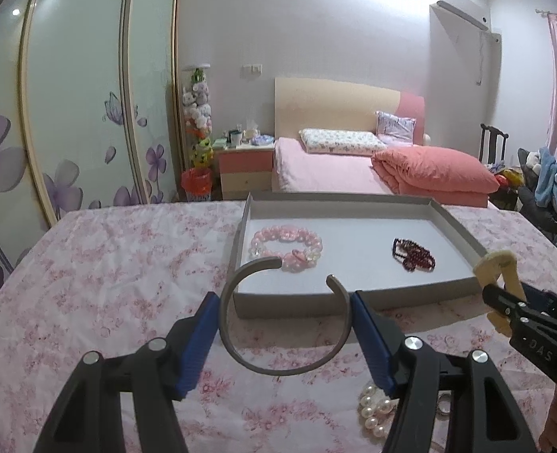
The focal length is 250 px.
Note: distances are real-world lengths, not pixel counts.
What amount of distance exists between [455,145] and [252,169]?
229.9 cm

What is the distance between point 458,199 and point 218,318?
1422mm

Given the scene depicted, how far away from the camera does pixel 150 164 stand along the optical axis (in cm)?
151.1

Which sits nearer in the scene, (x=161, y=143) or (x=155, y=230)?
(x=155, y=230)

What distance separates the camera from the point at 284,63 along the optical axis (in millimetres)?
1776

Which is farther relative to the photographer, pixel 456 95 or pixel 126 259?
pixel 456 95

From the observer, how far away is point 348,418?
13.2cm

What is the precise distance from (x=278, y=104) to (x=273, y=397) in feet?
6.938

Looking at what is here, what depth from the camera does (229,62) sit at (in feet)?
5.707

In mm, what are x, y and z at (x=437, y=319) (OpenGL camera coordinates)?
(166, -96, -203)

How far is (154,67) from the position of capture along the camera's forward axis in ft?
4.427

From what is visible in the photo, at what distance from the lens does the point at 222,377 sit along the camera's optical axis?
0.535 feet

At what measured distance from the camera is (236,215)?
38.1 centimetres

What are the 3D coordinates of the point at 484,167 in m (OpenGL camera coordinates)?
(1.212, 0.364, -1.033)

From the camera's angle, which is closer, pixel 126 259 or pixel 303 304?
pixel 303 304

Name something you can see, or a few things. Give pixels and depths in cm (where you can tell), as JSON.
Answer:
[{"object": "bed", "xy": [367, 167], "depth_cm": 152.5}, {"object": "grey tray", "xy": [393, 296], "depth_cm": 20.6}, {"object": "dark red bead strand", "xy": [414, 255]}, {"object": "white pearl bracelet", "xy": [377, 412]}, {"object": "grey open bangle", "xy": [271, 364]}, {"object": "nightstand", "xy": [243, 167], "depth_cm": 190.7}]

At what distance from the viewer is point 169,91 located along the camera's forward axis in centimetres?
170.2

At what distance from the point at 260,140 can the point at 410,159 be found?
1.217 m
